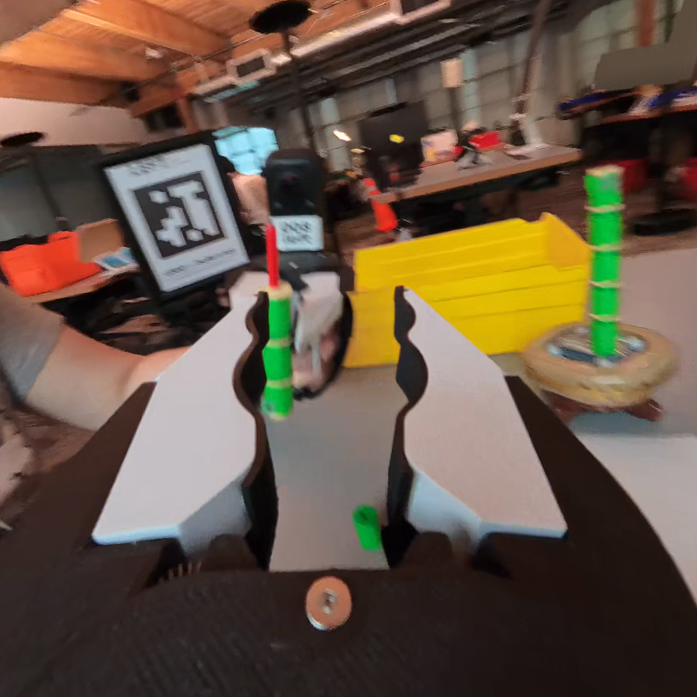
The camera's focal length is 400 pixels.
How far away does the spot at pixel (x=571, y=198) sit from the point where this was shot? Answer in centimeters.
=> Approximately 419.2 cm.
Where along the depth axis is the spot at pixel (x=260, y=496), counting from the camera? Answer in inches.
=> Approximately 2.9 in.
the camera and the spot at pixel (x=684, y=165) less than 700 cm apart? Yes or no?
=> Yes.
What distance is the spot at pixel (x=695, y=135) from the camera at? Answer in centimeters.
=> Approximately 295.3 cm.
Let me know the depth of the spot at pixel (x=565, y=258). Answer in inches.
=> Approximately 18.0 in.
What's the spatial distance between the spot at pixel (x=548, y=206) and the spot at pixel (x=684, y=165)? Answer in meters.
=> Approximately 1.192 m.
